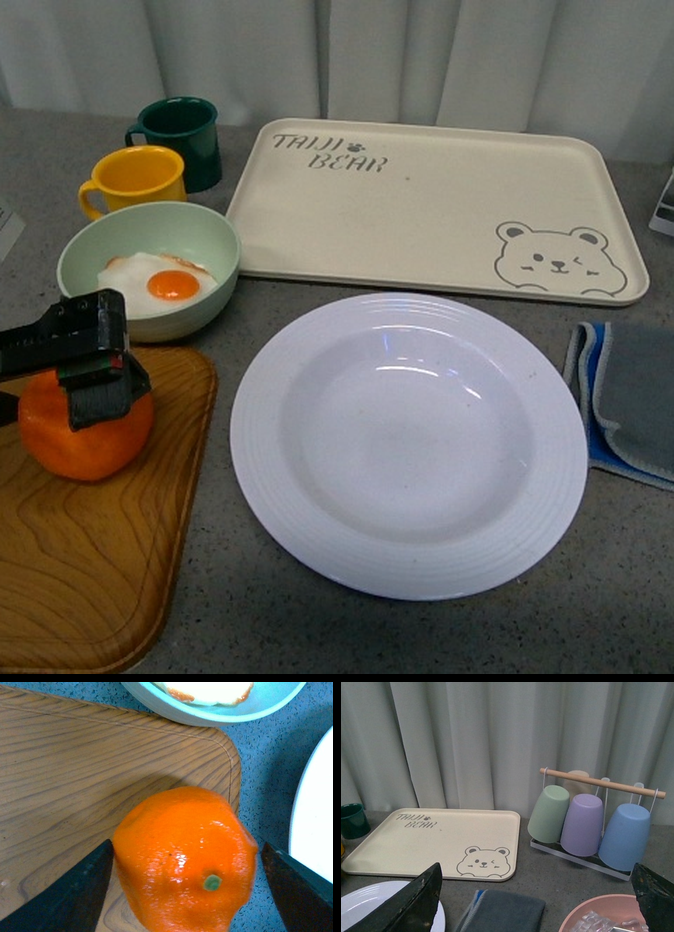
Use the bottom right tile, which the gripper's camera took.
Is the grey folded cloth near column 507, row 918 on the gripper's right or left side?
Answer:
Left.
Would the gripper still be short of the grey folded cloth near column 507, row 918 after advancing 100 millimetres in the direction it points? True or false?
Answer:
True.
